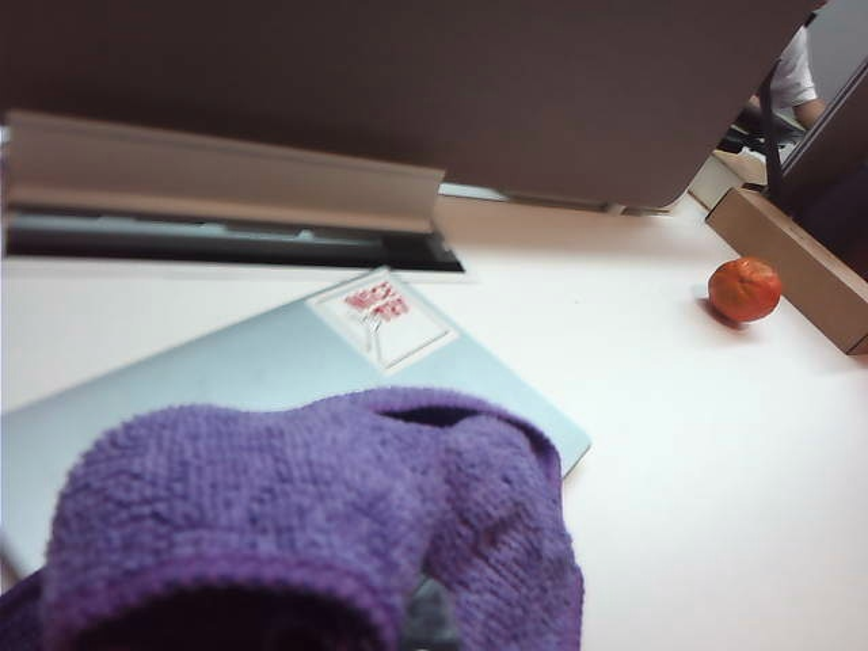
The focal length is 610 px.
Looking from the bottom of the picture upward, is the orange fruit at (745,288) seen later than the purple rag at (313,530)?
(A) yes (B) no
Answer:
A
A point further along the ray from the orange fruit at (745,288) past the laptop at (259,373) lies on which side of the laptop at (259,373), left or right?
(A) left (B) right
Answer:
A
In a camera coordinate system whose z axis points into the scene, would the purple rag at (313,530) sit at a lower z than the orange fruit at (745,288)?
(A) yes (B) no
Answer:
A
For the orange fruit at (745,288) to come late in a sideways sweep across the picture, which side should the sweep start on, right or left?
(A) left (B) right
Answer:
A
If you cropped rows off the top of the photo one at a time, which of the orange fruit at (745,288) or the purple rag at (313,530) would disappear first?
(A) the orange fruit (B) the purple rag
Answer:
A
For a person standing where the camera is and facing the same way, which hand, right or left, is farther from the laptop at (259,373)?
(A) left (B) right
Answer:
B
